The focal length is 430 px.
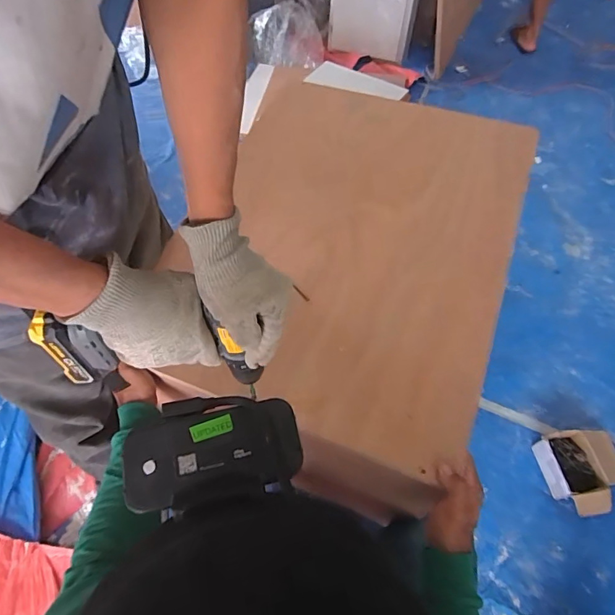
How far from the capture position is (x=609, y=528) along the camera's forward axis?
92.1 centimetres

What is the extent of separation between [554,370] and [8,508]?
1.350 m

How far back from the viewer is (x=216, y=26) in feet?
1.014

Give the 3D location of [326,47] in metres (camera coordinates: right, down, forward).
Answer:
(0.083, -1.126, 1.905)

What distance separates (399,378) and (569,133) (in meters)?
1.643

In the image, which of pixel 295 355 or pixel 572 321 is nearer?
pixel 295 355

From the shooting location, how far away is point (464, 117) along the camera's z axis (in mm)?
933

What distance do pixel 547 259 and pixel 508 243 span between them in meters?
0.725

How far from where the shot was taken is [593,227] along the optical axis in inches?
54.18

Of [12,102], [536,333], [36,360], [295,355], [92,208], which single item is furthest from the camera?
[536,333]

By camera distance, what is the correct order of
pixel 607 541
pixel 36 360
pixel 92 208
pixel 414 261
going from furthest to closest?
pixel 607 541 → pixel 414 261 → pixel 36 360 → pixel 92 208

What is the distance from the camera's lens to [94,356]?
0.443 metres

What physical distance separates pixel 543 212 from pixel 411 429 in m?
1.157

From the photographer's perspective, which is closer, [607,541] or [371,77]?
[607,541]

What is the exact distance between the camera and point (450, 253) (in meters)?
0.765

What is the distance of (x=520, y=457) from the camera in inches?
40.49

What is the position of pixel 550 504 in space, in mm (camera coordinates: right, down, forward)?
(541, 441, 958)

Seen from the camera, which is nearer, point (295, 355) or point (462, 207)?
point (295, 355)

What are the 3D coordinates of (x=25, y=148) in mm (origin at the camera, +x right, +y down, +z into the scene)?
(-169, -95, 260)

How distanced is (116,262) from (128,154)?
20.5 cm

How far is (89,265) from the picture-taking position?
35.4 cm

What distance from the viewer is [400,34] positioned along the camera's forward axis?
1.810 metres

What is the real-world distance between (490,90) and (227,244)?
1.668 metres
